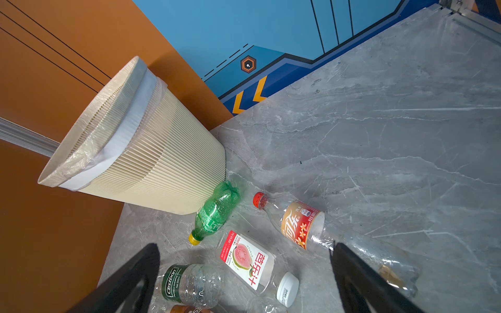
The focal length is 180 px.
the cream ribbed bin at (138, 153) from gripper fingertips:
28 cm
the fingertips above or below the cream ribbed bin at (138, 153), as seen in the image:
below
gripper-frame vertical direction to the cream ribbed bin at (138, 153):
down
